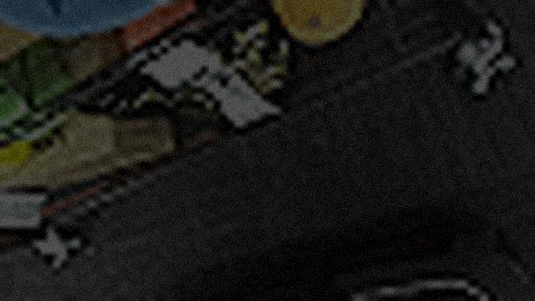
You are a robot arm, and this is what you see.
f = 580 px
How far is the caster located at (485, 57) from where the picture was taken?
0.81 m
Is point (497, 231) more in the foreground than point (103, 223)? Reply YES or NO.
YES
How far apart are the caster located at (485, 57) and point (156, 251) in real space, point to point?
0.71 m
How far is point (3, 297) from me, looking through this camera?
1.36 m
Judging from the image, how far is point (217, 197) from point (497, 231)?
0.49 m
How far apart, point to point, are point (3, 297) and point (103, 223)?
0.37 m
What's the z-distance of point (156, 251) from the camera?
1.16 m
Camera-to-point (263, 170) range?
1.06 m
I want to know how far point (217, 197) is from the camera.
1.10 m
